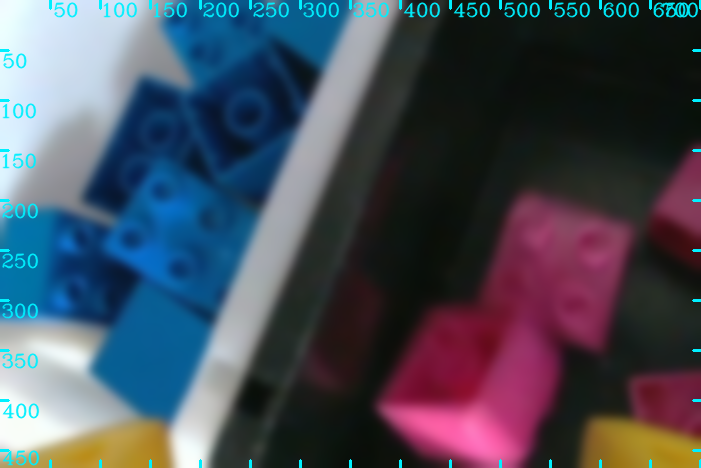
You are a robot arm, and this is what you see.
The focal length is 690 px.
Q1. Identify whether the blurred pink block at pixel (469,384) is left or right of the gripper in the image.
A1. Easy: right.

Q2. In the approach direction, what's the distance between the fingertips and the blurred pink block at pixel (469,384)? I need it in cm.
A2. Something like 6.4 cm.

